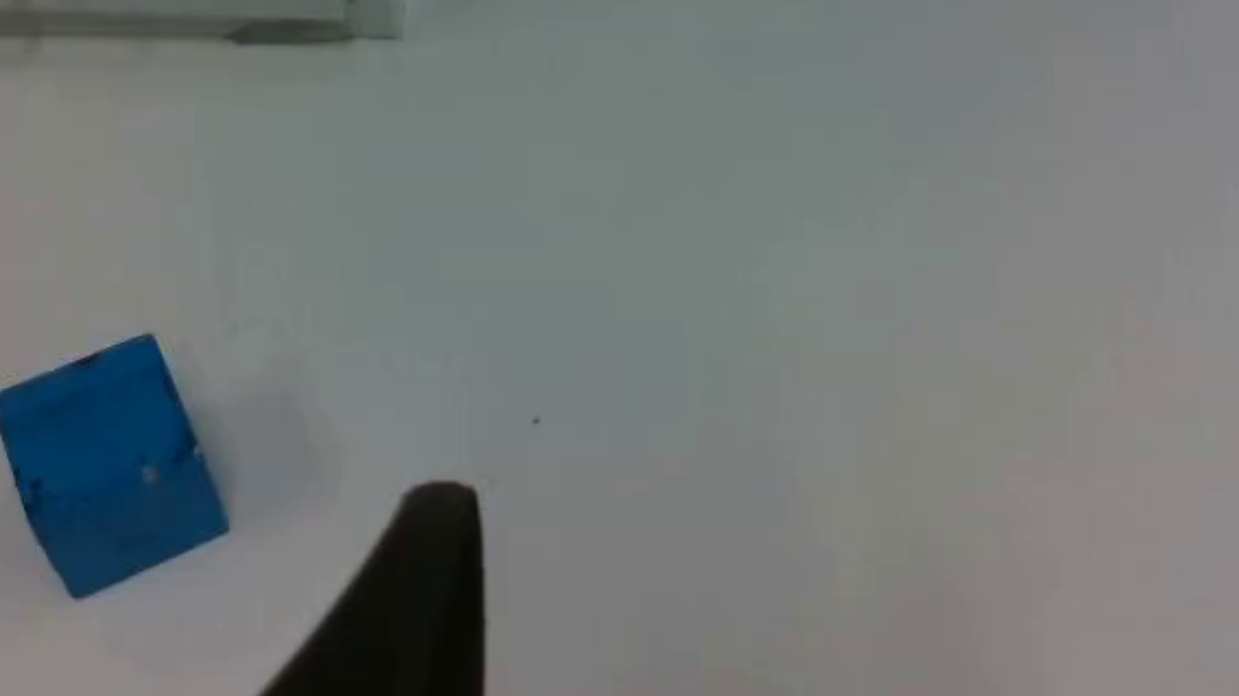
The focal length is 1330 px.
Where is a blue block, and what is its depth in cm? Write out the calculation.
Location: (118, 496)
Edge pixels: (66, 365), (146, 565)
Size in the image = √((146 - 66)² + (565 - 365)²) = 215 px
True size ≈ 6.6 cm
Distance from the camera = focal length · true size / size in the image = 1330 · 6.6 / 215 = 40.8 cm
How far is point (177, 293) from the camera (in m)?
0.482
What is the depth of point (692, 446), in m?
0.443
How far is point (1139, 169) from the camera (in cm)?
52.0
